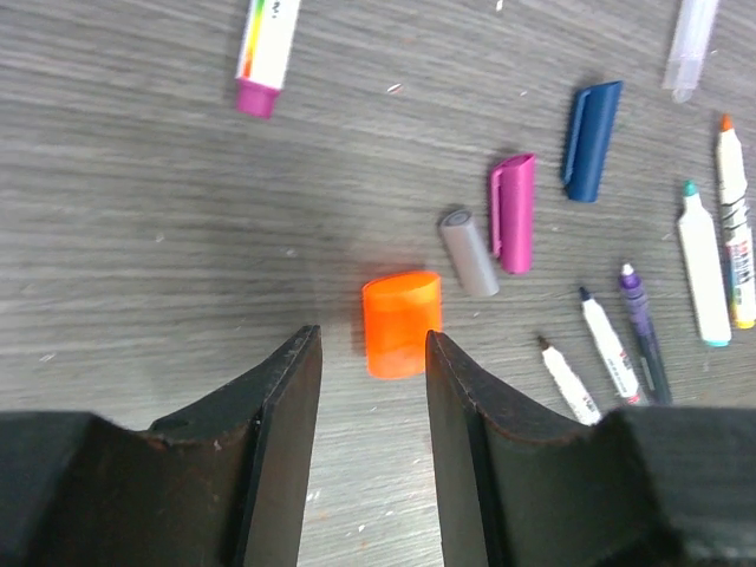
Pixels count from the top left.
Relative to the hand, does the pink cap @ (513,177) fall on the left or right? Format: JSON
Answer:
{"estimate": "right"}
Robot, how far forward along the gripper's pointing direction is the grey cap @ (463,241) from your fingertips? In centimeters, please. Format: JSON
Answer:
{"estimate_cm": 2.6}
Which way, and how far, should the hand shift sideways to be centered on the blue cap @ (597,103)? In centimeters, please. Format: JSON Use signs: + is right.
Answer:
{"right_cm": 7.7}
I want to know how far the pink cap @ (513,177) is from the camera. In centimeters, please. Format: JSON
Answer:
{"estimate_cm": 15.2}
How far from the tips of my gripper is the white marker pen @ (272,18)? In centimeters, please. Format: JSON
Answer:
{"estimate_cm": 9.3}
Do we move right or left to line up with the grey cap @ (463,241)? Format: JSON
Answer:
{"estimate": "right"}
